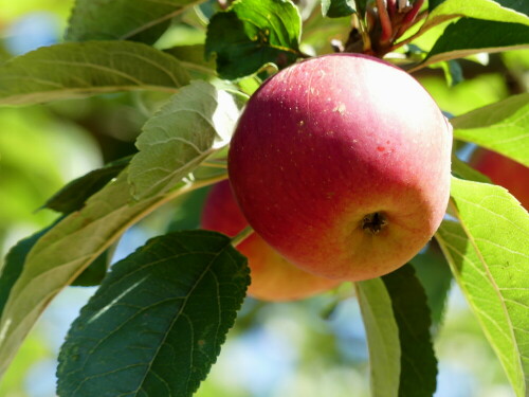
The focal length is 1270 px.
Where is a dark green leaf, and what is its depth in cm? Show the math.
Position in the image: (85, 187)
Opposite edges: (44, 208), (130, 158)
Size in pixels = √((130 - 44)² + (208 - 158)²) = 99 px
Physical size ≈ 3.7 cm
Depth = focal length × physical size / size in pixels = 1270 × 3.7 / 99 = 47.5 cm
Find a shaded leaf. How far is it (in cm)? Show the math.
Position in the image: (181, 137)
Opposite edges: (132, 190), (224, 91)
Size in pixels = √((224 - 132)² + (190 - 91)²) = 135 px
Physical size ≈ 4.3 cm
Depth = focal length × physical size / size in pixels = 1270 × 4.3 / 135 = 40.5 cm
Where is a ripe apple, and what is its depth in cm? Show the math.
Position in the image: (343, 166)
Opposite edges: (277, 73), (408, 259)
Size in pixels = √((408 - 277)² + (259 - 73)²) = 228 px
Physical size ≈ 7.0 cm
Depth = focal length × physical size / size in pixels = 1270 × 7.0 / 228 = 39.0 cm
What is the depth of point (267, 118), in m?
0.390
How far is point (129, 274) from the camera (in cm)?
44.3
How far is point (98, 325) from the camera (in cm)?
43.0
